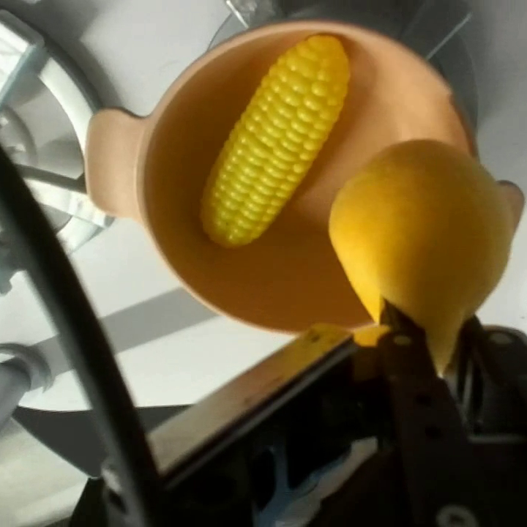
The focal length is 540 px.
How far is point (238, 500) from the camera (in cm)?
8.6
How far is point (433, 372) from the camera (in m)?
0.109
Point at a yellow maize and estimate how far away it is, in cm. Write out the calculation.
Location: (281, 130)
Opposite edges: (240, 119), (313, 162)
Span in the image = √((313 - 240)² + (162 - 119)²) = 85 px
True span ≈ 3.0 cm
Depth = focal length × true span / span in the image = 540 × 3.0 / 85 = 19.1 cm
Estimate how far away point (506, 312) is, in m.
0.308
